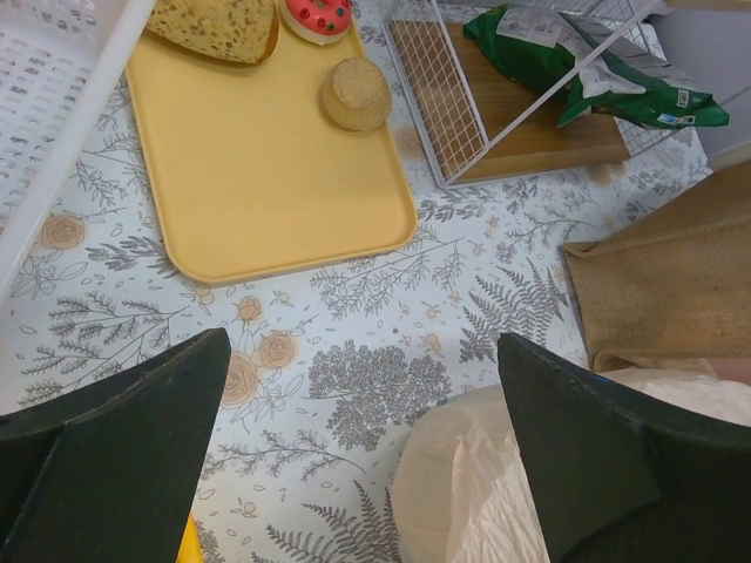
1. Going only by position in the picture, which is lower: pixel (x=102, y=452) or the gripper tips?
pixel (x=102, y=452)
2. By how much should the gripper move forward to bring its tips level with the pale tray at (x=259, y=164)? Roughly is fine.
25 cm
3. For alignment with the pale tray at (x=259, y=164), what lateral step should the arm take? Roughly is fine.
9 cm to the left
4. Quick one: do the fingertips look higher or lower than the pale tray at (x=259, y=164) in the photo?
lower
